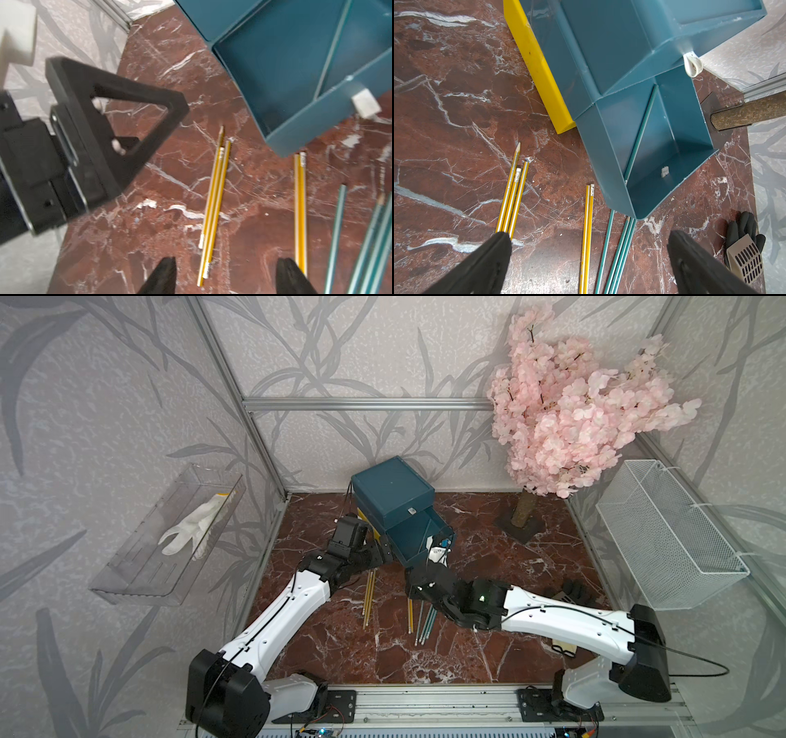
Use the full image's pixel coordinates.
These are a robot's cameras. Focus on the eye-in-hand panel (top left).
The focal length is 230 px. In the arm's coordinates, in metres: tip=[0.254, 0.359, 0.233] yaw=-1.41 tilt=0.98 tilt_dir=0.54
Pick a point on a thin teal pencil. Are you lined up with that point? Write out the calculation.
Thin teal pencil: at (333, 249)
Spot straight below the gripper: (318, 254)
Offset right in the image: about 0.018 m
Offset up in the image: about 0.005 m
Image right, in the arm's axes = (cos(yaw), sin(yaw)) = (cos(-1.41), sin(-1.41)) = (0.160, -0.987)
Image up, in the arm's axes = (-sin(yaw), cos(yaw)) = (0.987, 0.160)
Move = offset right * image right + offset up * image up = 0.018 * (0.160, -0.987) + 0.005 * (0.987, 0.160) = (0.008, -0.017) m
New position = tip + move = (0.254, 0.359) + (0.008, -0.017) = (0.262, 0.342) m
Distance to move = sqrt(0.008^2 + (-0.017)^2) = 0.019 m
Lined up (within 0.02 m)? 0.019 < 0.02, so yes
